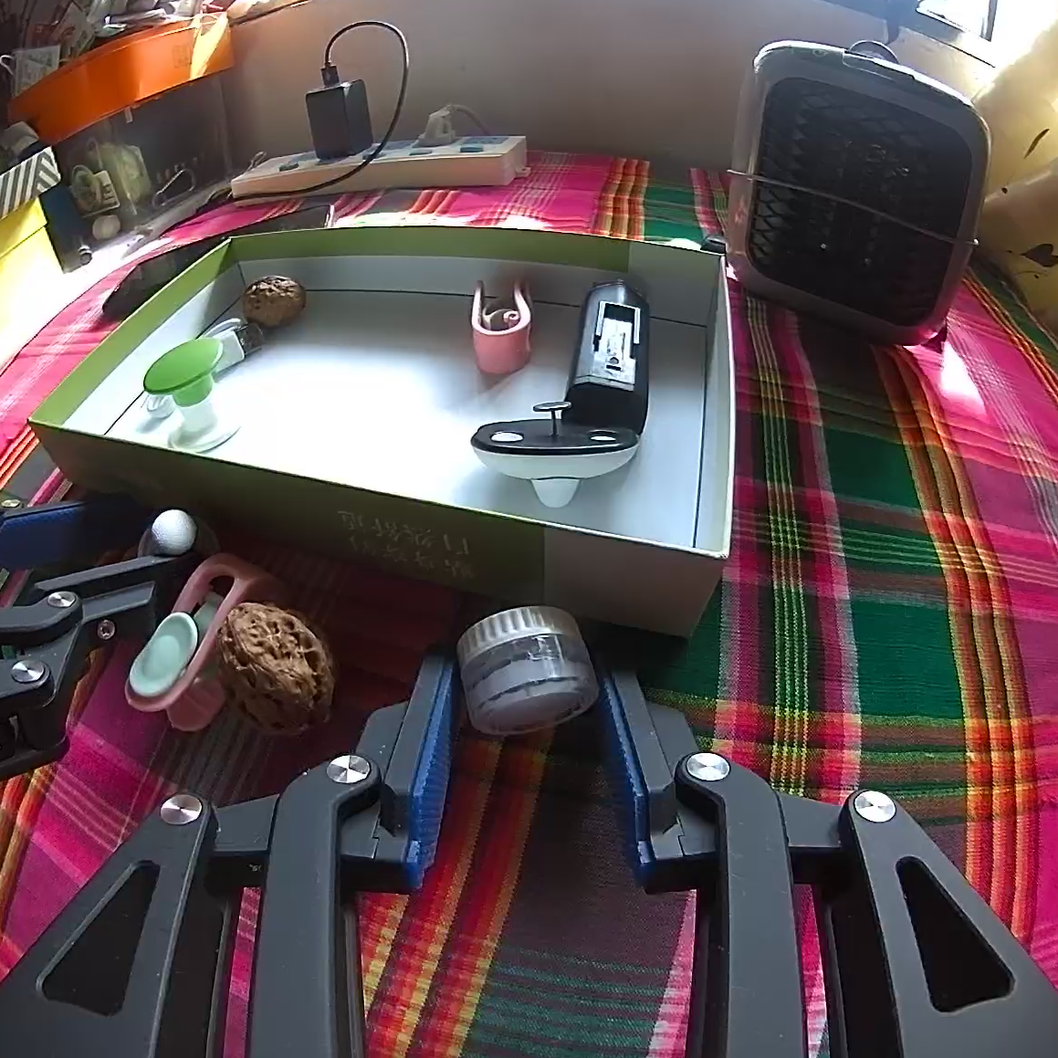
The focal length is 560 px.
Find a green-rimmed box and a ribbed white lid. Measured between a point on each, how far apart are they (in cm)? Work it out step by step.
Green-rimmed box: at (359, 408), depth ≈ 19.3 cm
Ribbed white lid: at (506, 626), depth ≈ 10.9 cm
Offset across the image ≈ 8.2 cm
Depth offset = 19.3 − 10.9 = 8.4 cm
Distance = √(offset across the image² + depth offset²) = √(8.2² + 8.4²) = 11.7 cm
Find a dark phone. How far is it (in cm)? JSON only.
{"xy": [161, 267], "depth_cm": 29.4}
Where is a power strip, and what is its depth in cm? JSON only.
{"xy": [470, 161], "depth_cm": 34.9}
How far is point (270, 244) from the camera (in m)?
0.237
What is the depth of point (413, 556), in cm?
13.5
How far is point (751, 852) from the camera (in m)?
0.059
